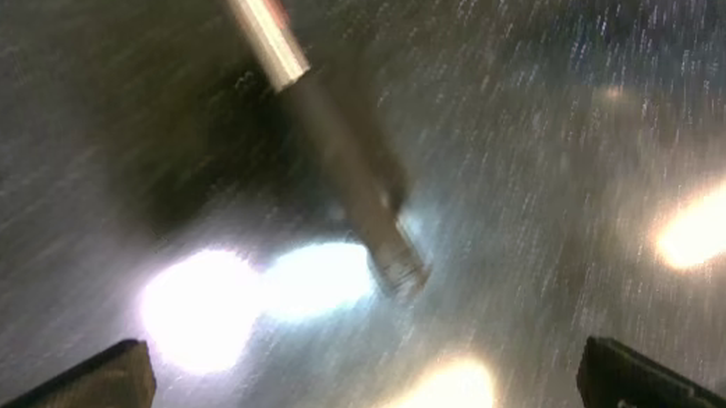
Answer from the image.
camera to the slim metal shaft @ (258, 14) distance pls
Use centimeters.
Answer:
Estimated at 14.1 cm.
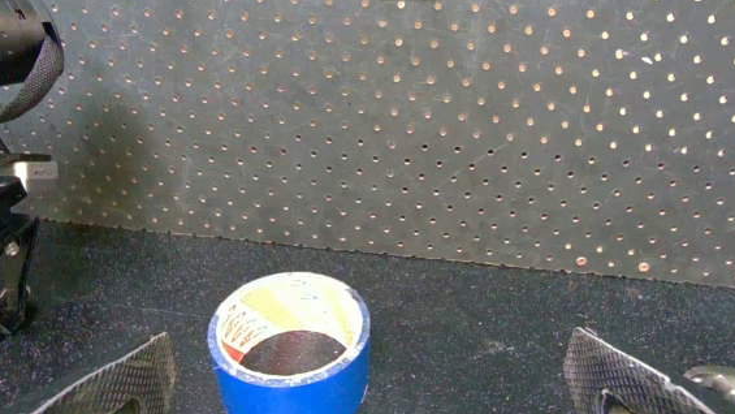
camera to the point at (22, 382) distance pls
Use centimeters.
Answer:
Estimated at 25.7 cm.
